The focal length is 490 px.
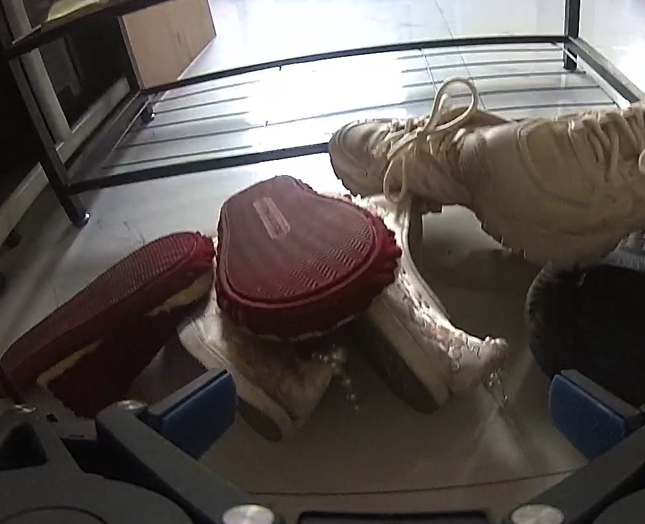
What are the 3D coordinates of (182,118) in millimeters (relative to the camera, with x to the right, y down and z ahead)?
(-243, -241, 797)

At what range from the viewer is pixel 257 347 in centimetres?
30.1

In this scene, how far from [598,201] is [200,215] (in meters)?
0.435

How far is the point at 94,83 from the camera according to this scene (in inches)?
31.17

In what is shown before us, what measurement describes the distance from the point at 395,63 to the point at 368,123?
409mm

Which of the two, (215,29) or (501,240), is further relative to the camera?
(215,29)

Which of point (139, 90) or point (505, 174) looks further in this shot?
point (139, 90)

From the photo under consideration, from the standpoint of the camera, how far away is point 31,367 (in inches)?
14.94

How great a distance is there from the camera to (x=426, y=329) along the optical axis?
299 millimetres

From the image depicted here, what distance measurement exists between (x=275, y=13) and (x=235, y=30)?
0.145 metres

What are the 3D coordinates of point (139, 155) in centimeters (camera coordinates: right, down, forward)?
(-29.1, -16.4, 72.8)

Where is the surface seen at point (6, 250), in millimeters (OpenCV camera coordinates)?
(-467, -16, 618)

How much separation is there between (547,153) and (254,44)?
0.973 meters

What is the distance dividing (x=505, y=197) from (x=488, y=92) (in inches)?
19.00

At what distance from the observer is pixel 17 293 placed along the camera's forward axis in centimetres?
53.8

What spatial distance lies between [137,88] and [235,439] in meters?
0.686

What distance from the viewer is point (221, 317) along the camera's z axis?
1.078ft

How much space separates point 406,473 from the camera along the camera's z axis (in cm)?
30.0

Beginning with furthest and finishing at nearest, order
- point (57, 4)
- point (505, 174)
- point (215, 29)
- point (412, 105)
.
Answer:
point (215, 29) → point (412, 105) → point (57, 4) → point (505, 174)

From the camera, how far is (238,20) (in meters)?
1.314

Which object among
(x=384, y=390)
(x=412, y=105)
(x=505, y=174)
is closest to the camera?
(x=505, y=174)

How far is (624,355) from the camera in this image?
236 millimetres

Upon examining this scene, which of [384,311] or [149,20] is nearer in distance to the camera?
[384,311]
